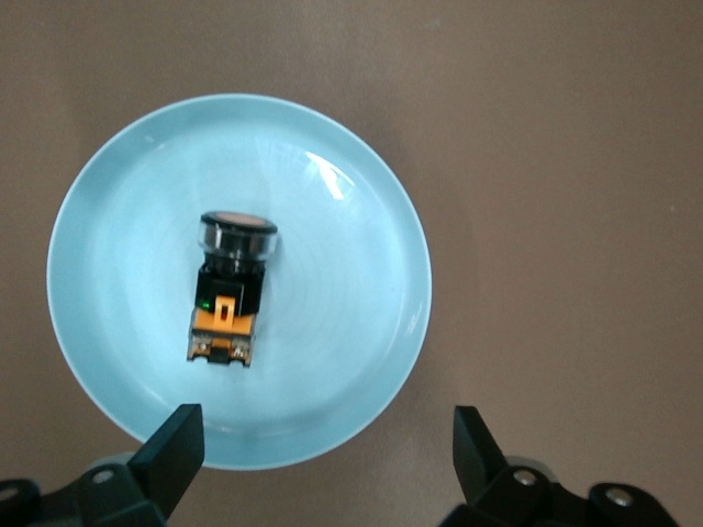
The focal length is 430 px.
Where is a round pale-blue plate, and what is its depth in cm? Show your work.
Location: (363, 219)
Endpoints: (59, 210), (419, 350)
Size in the image = sqrt((419 - 59)^2 + (350 - 210)^2) = 386 px
Real size ≈ 18.7 cm
Depth = focal length * real size / size in the image = 430 * 18.7 / 386 = 20.8 cm
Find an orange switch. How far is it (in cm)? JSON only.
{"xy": [229, 287], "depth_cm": 19.0}
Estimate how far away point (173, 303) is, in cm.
22.2
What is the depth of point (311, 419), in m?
0.227
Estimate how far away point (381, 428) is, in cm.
24.1
